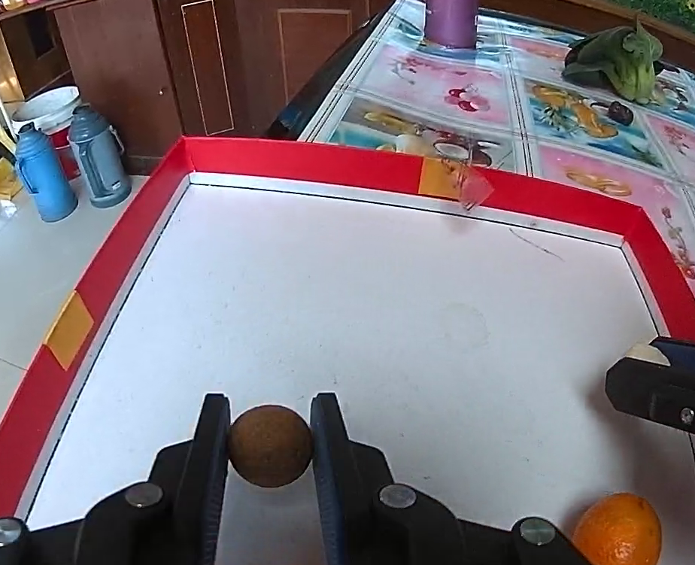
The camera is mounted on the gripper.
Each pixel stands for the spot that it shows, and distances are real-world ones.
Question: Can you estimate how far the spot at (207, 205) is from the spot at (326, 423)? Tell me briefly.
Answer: Best guess: 15.9 centimetres.

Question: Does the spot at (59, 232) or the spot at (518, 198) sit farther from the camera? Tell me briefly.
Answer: That's the spot at (59, 232).

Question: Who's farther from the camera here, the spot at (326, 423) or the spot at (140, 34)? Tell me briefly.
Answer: The spot at (140, 34), it's more distant.

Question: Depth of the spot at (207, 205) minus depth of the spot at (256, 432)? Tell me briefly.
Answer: Something like 12.4 centimetres.

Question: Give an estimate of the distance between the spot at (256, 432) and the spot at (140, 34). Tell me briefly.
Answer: 146.4 centimetres or so.

